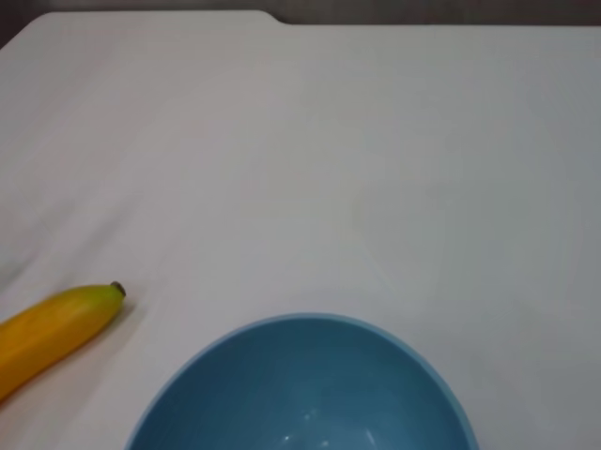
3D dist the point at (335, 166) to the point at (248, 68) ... 19.3 centimetres
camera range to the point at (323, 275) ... 40.2 centimetres
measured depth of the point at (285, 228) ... 44.2 centimetres
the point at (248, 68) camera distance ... 59.7 centimetres
